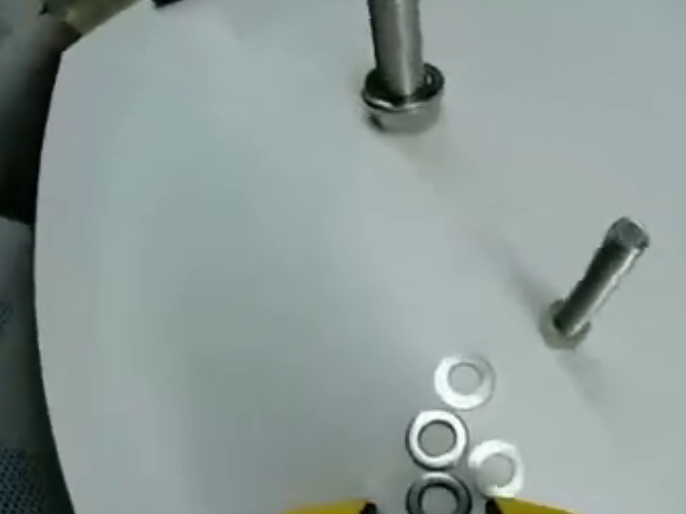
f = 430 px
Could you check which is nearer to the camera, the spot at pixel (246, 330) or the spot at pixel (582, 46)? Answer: spot at pixel (246, 330)
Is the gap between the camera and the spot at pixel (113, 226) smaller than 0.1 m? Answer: nope
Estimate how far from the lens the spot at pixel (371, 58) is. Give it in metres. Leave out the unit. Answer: 0.217
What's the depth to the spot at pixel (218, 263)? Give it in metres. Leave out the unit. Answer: 0.168
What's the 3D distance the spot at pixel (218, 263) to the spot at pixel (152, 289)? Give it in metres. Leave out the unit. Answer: 0.032
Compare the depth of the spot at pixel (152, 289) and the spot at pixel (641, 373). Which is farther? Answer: spot at pixel (152, 289)
